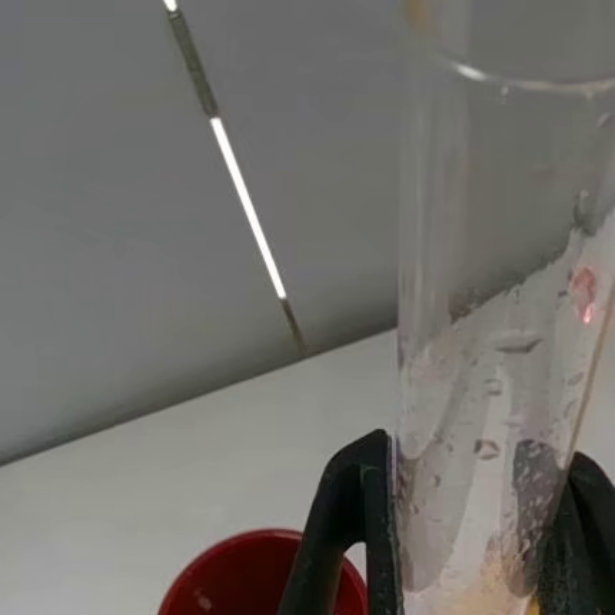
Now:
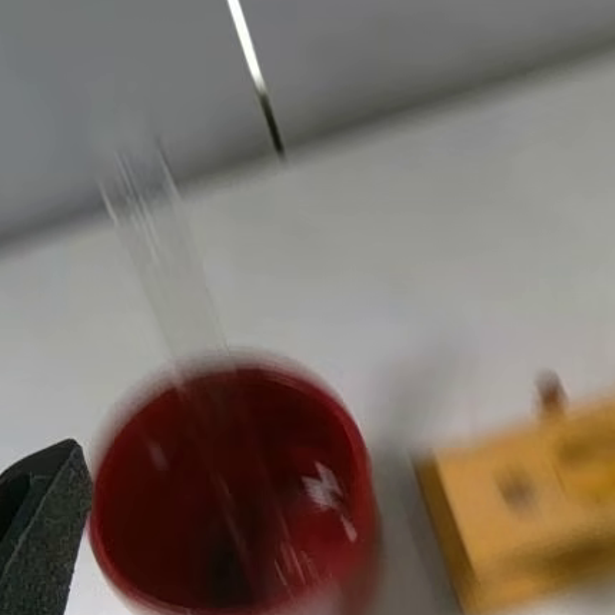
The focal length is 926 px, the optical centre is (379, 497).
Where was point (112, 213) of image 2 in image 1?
[164, 401]
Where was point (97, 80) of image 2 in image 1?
[156, 304]
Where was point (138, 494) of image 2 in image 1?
out of view
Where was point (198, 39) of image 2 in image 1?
[234, 270]
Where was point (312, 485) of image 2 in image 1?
out of view
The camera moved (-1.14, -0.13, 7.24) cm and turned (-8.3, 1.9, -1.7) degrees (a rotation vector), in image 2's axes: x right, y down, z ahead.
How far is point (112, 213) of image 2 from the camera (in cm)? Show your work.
Same point in image 1: (164, 401)
Lens distortion: small
Without the rotation = (164, 401) rotated by (8.3, -1.9, 1.7) degrees = (130, 254)
Disparity in y = 254 − 213 = 41 px
Pixels from centre = 254 − 497 = -243 px
Depth = (focal length × move down − pixels from centre × move ahead) / disparity = (926 × (-0.13) − (-243) × 7.24) / 41 = (-120.38 − (-1759.32)) / 41 = 1638.94 / 41 = 40.0 cm
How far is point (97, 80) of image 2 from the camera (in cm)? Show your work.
Same point in image 1: (156, 304)
Lens distortion: small
Without the rotation = (156, 304) rotated by (8.3, -1.9, 1.7) degrees = (121, 149)
Disparity in y = 149 − 80 = 69 px
Pixels from centre = 149 − 497 = -348 px
Depth = (focal length × move down − pixels from centre × move ahead) / disparity = (926 × (-0.13) − (-348) × 7.24) / 69 = (-120.38 − (-2519.52)) / 69 = 2399.14 / 69 = 34.8 cm
